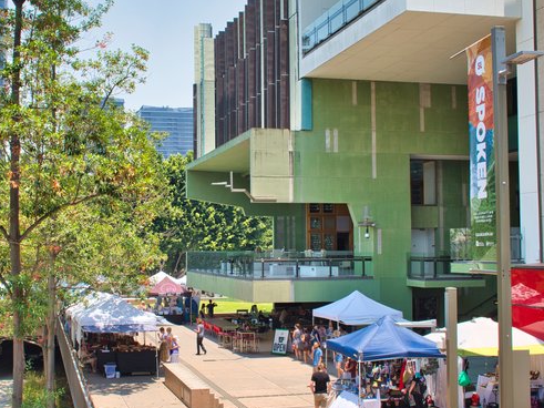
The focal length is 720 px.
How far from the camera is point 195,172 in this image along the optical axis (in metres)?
43.0

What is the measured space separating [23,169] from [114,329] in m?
9.27

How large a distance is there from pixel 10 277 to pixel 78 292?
18.5ft

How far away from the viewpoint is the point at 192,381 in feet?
63.5

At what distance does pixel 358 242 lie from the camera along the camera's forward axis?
104ft

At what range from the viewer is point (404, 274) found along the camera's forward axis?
1240 inches

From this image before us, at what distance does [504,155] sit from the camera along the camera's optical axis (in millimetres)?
9350

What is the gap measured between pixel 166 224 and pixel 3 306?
155ft

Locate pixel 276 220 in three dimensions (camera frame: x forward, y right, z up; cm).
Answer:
(4539, 26, -101)

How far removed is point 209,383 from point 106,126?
9.73m

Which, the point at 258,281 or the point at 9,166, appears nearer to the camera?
the point at 9,166

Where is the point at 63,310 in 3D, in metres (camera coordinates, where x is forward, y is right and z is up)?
(28.49, -8.38, -4.31)

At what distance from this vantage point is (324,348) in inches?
1022

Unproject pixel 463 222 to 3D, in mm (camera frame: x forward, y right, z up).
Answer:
(34810, 9006, -867)

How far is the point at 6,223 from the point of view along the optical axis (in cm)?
1999

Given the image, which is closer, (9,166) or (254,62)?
(9,166)

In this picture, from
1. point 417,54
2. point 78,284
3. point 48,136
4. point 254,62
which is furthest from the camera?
point 254,62

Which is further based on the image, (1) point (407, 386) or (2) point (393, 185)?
(2) point (393, 185)

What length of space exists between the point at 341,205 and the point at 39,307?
77.0 ft

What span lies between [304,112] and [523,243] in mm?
11963

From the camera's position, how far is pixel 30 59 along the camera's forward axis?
53.8ft

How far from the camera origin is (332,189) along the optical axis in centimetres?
3144

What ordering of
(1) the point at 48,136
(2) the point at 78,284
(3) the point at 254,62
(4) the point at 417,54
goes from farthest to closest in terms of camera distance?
(3) the point at 254,62 > (4) the point at 417,54 > (2) the point at 78,284 > (1) the point at 48,136
